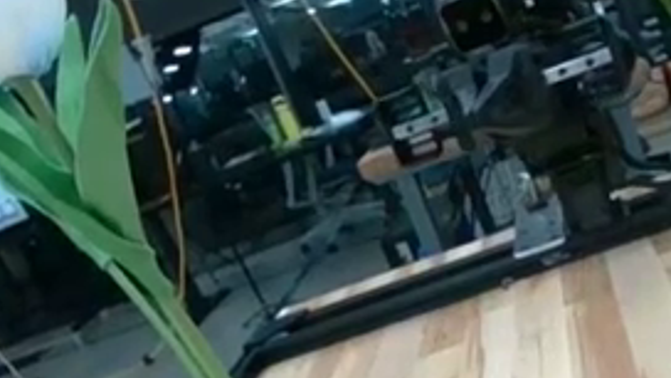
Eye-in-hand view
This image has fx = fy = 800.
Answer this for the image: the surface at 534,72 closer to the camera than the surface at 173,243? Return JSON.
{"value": true}
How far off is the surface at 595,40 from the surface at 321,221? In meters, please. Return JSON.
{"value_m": 4.64}
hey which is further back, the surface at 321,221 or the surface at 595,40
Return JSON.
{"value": "surface at 321,221"}
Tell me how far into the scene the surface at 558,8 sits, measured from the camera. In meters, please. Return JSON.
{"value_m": 0.58}
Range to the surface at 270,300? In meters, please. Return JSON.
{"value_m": 4.58}
